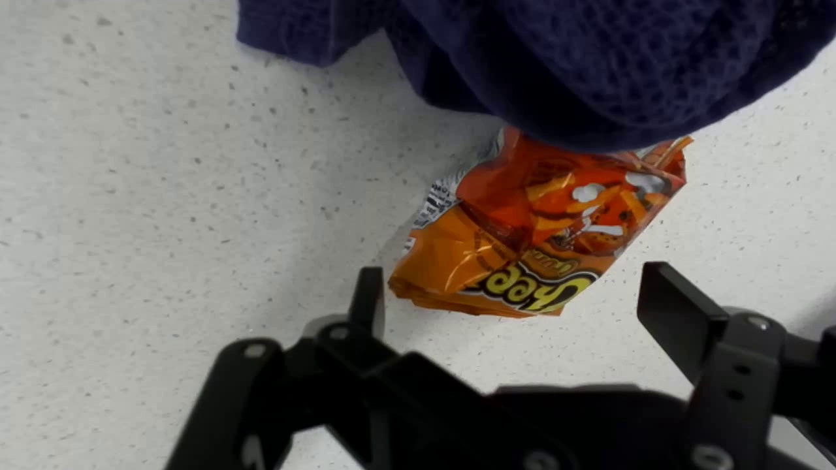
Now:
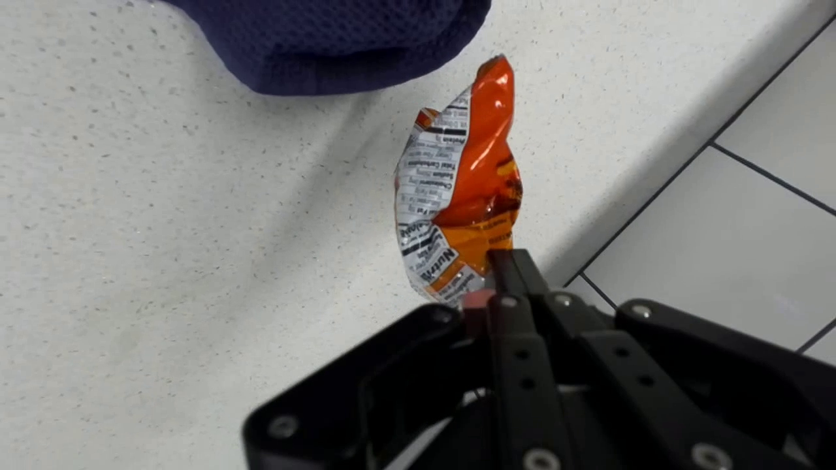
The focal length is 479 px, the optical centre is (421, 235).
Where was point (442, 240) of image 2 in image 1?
moved
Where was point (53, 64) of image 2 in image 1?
[174, 150]
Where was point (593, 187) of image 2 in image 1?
[798, 300]
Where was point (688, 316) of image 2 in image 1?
on the gripper
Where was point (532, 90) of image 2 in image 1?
[752, 182]
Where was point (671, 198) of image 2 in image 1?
out of view
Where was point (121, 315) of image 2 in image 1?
hidden
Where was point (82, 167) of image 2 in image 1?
[192, 271]
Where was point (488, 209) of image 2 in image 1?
moved
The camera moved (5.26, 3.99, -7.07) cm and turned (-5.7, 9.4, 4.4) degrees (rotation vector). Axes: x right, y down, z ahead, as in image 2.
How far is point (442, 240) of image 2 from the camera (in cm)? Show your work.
In image 1: it moved, so can't triangulate
Depth by eye: about 17.5 cm
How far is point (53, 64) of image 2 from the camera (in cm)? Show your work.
In image 1: (174, 150)
Lens distortion: small
Without the rotation = (174, 150) rotated by (5.7, -9.4, -4.4) degrees = (48, 113)
Shift in y = 113 - 64 = 49 px
Pixels from centre = 113 - 235 = -122 px
Depth = (focal length * move down - pixels from centre * move ahead) / shift = (479 * 3.99 - (-122) * (-7.07)) / 49 = (1911.21 - 862.54) / 49 = 1048.67 / 49 = 21.4 cm
